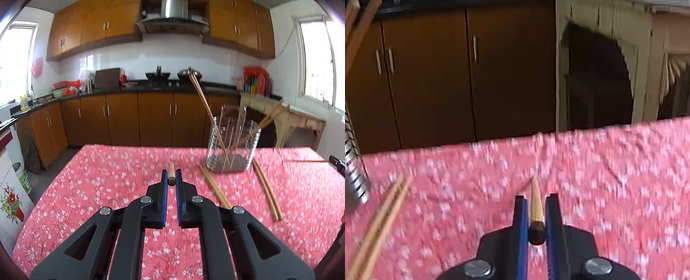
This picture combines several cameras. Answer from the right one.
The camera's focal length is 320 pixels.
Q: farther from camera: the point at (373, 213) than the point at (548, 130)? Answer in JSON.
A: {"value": false}
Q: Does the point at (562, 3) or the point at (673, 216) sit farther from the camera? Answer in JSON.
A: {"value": "point at (562, 3)"}
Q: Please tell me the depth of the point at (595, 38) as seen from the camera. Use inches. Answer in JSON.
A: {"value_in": 54.4}
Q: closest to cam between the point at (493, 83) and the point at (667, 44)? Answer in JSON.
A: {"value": "point at (667, 44)"}
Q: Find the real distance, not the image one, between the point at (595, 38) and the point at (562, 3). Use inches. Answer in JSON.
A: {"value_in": 10.8}
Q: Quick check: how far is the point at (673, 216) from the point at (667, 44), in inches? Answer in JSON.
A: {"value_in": 20.0}
